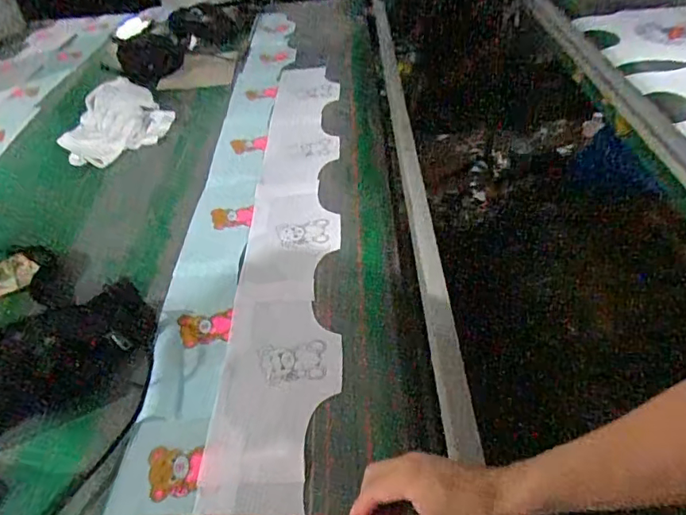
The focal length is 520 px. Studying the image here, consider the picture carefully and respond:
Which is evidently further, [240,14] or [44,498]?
[240,14]

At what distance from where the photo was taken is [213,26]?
147.5 cm

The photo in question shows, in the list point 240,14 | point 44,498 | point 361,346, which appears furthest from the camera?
point 240,14

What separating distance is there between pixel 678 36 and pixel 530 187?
746mm

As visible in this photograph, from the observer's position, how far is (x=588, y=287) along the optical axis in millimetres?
857

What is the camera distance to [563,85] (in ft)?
4.31

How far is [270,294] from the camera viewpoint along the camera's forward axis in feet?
2.48

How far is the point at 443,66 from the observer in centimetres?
199.8

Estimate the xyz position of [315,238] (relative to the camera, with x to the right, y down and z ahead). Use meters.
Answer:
(-0.044, -0.030, 0.832)

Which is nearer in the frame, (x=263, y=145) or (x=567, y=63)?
(x=263, y=145)

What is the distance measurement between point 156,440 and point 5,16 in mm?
2032

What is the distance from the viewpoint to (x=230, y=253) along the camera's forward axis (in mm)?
808

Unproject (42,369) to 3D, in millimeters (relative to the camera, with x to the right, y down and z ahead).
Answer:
(-374, 139, 643)

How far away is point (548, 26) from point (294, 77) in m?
0.71

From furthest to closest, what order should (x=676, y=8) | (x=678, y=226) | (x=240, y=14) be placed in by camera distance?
1. (x=240, y=14)
2. (x=676, y=8)
3. (x=678, y=226)

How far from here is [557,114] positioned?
1.42 m

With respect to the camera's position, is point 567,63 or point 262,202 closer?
point 262,202

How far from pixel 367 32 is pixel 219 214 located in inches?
38.41

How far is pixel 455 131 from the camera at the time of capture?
210.6 cm

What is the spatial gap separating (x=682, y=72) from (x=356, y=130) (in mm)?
723

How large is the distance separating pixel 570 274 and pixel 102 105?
1006 mm

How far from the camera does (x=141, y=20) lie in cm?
163.4

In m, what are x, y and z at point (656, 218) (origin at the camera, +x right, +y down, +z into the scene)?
(0.508, -0.062, 0.838)
